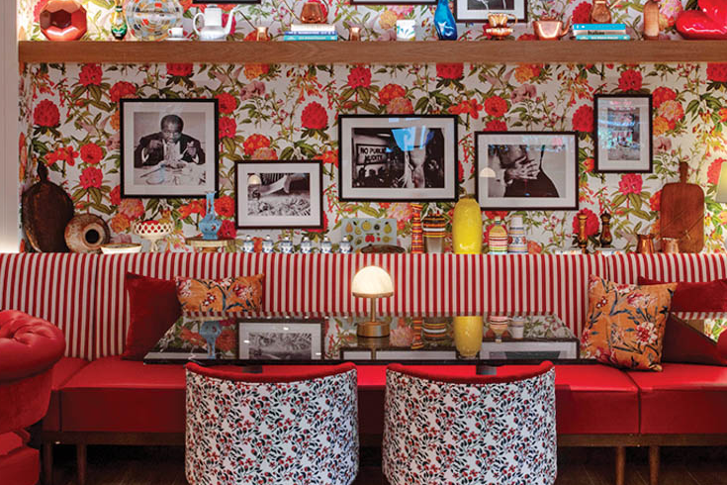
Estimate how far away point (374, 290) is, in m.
4.008
